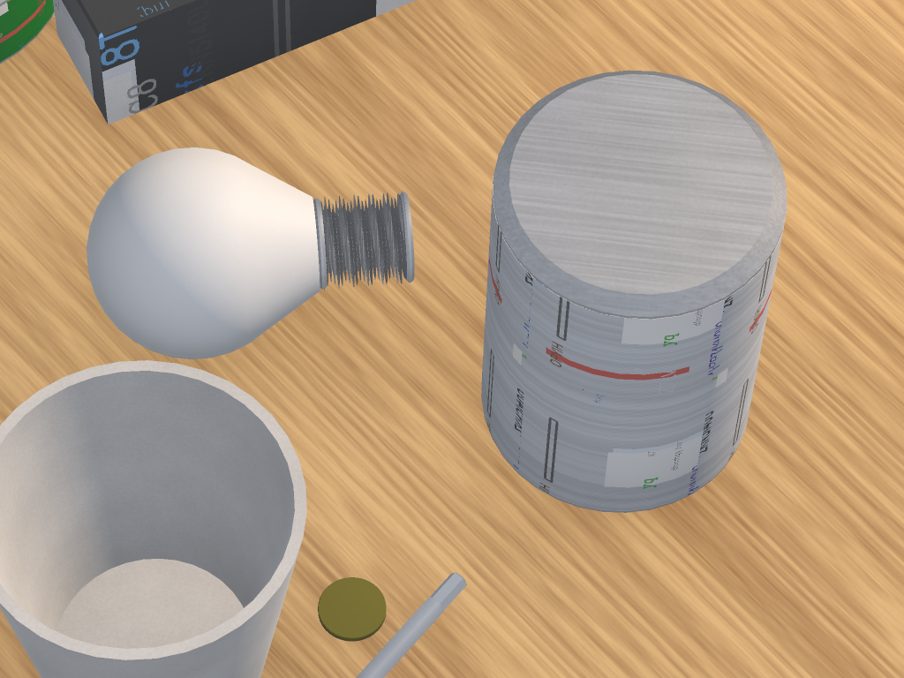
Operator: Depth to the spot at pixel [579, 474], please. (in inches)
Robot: 37.0 in
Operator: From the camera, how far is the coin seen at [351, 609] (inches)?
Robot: 37.0 in
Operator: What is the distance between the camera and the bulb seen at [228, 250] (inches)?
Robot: 36.9 in
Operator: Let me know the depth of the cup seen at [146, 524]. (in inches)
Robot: 36.7 in
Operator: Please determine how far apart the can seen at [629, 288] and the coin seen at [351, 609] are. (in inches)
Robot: 5.2 in
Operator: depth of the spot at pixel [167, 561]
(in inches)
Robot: 37.1 in
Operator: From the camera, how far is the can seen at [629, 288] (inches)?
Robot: 34.1 in
